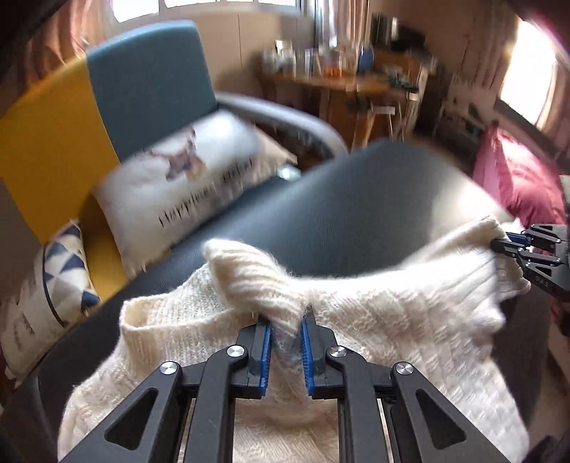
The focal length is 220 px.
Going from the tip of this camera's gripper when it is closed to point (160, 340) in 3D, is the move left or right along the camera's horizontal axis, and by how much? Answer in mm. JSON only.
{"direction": "left", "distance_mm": 80}

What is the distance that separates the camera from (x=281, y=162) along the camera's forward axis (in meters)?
0.60

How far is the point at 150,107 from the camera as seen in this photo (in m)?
0.47

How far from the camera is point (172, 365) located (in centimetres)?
6.5

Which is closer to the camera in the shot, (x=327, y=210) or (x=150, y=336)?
(x=150, y=336)

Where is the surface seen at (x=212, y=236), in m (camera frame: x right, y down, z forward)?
(-0.083, -0.013, 0.245)

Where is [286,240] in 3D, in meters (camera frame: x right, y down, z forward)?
(0.002, -0.009, 0.243)

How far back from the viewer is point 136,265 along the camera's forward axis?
1.376 ft

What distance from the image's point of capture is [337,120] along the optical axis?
834mm

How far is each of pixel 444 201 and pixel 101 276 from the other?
76.4 centimetres

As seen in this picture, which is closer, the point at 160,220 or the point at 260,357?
the point at 260,357

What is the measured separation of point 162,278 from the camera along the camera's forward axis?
8.32 inches

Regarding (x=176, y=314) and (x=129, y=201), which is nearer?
(x=176, y=314)

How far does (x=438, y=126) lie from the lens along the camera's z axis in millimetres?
1669

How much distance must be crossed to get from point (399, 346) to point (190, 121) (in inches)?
30.40

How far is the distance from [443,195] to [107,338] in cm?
53.0

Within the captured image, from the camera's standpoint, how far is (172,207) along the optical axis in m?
0.45

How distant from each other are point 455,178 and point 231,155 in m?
0.54

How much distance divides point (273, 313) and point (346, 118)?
3.283ft

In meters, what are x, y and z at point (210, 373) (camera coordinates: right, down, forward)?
(-0.025, 0.042, 0.062)

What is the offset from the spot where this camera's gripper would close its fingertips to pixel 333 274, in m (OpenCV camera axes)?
(0.050, -0.008, 0.086)

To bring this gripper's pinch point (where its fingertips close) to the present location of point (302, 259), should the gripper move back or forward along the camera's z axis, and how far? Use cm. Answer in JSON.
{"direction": "forward", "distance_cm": 9.7}

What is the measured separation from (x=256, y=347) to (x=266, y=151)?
0.57 metres

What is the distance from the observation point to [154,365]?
0.11 meters

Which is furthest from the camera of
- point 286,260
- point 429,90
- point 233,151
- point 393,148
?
point 429,90

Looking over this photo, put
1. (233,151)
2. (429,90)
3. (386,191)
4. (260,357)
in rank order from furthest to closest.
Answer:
1. (429,90)
2. (233,151)
3. (386,191)
4. (260,357)

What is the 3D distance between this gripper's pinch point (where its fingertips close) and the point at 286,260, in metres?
0.10
